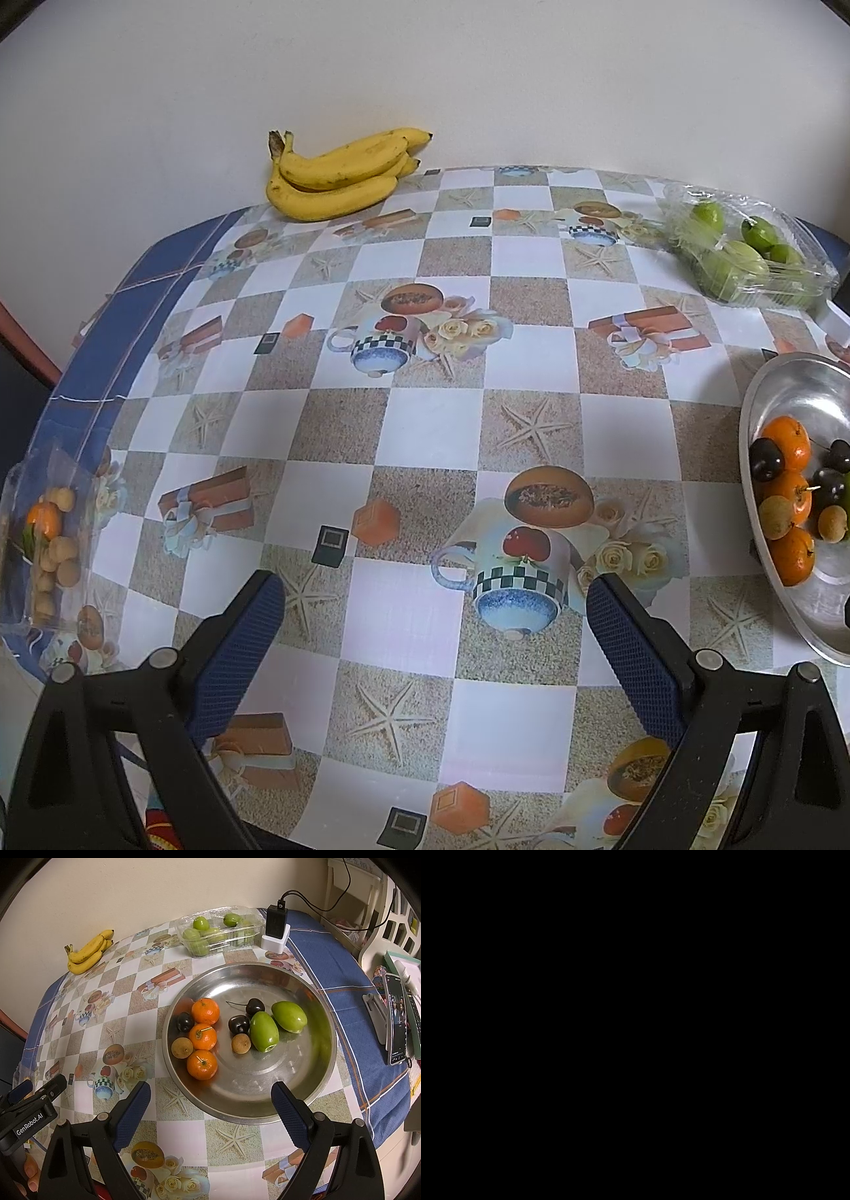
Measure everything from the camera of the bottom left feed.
**Question:** How far from the camera would you say the spot at pixel (97, 1024) is?
Options: 8.9 centimeters | 16.1 centimeters | 52.5 centimeters | 29.0 centimeters
**Answer:** 29.0 centimeters

**Question:** Estimate depth: the spot at pixel (241, 909).
Options: 17.1 centimeters | 60.5 centimeters | 9.1 centimeters | 32.2 centimeters
**Answer:** 32.2 centimeters

**Question:** Can you tell me whether the steel plate at (302, 1084) or the spot at pixel (130, 942) is closer to the camera?
Options: the spot at pixel (130, 942) | the steel plate at (302, 1084)
**Answer:** the steel plate at (302, 1084)

